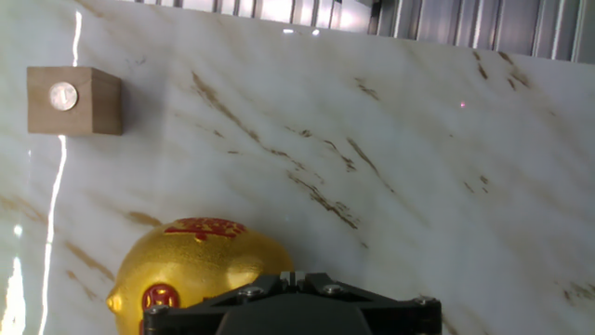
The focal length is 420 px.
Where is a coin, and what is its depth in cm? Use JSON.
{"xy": [62, 91], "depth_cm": 37.1}
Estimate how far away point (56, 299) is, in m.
0.44
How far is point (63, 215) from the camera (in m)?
0.44
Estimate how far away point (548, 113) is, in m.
0.42
